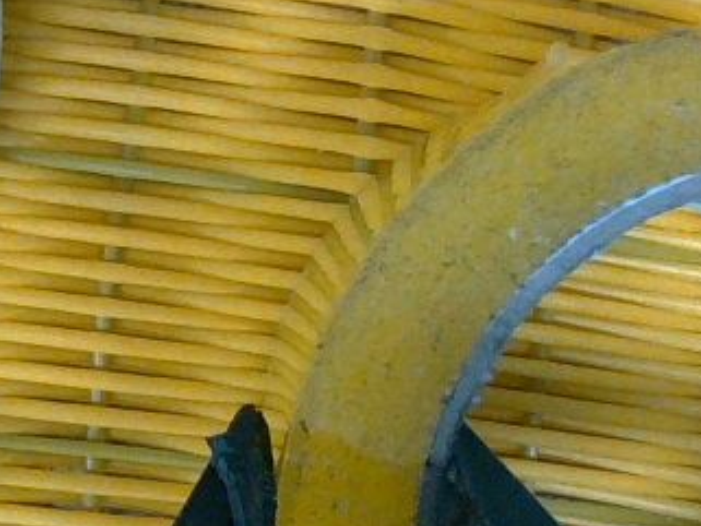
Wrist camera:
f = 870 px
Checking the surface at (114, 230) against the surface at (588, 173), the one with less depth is the surface at (588, 173).
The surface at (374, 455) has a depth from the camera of 87 millimetres.
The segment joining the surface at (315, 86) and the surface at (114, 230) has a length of 38 millimetres.
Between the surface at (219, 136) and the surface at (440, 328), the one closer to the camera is the surface at (440, 328).
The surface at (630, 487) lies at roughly 145 millimetres from the camera.
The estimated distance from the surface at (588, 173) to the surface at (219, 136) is 62 millimetres.
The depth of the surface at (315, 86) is 135 millimetres.
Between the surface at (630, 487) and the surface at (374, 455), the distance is 74 millimetres.
